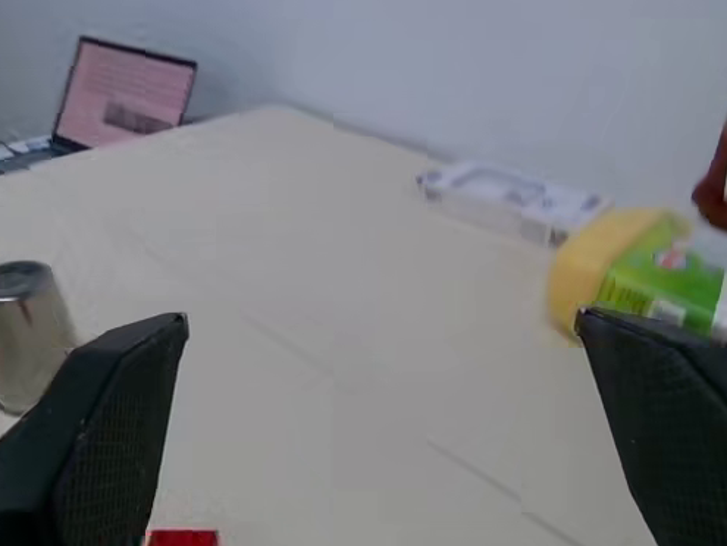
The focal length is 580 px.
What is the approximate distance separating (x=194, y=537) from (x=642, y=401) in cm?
22.2

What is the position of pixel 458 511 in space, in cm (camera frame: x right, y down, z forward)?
(4.8, 12.1, 29.4)

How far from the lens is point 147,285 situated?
0.459m

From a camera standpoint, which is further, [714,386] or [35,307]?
[35,307]

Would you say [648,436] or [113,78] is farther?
[113,78]

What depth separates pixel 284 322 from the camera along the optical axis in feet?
1.405

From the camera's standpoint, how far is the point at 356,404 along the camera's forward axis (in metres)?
0.360

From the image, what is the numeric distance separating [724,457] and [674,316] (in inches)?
13.01

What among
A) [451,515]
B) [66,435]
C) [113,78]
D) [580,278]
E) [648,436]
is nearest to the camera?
[66,435]

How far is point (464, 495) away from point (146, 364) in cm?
25.9

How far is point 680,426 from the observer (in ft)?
0.250

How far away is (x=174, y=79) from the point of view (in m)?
1.000

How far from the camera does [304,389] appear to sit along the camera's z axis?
36.8 centimetres

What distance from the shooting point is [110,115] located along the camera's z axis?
1.132 meters

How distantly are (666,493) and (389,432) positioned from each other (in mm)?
269

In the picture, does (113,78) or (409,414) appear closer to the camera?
(409,414)

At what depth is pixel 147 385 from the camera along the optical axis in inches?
3.17

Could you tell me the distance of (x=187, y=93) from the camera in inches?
38.83

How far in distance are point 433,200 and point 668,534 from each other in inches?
21.85

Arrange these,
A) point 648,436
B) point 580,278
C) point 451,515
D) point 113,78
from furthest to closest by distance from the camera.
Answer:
1. point 113,78
2. point 580,278
3. point 451,515
4. point 648,436

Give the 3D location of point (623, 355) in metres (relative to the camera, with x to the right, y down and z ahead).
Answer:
(0.040, 0.013, 0.091)

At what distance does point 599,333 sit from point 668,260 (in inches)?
13.26

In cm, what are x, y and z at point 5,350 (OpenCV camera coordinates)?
(-20.0, 4.3, 30.9)
